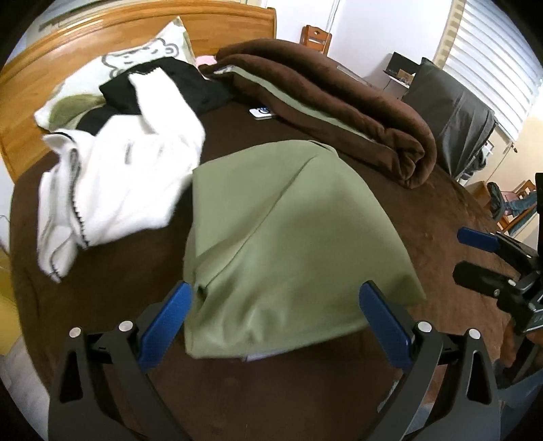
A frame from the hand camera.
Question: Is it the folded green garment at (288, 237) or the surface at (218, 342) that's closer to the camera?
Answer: surface at (218, 342)

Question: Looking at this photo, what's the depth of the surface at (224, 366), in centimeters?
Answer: 22.0

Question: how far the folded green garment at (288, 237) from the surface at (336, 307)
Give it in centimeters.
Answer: 8.5

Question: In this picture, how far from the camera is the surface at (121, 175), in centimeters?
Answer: 27.0

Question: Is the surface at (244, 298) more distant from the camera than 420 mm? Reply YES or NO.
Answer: NO

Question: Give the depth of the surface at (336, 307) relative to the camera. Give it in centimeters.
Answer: 17.7

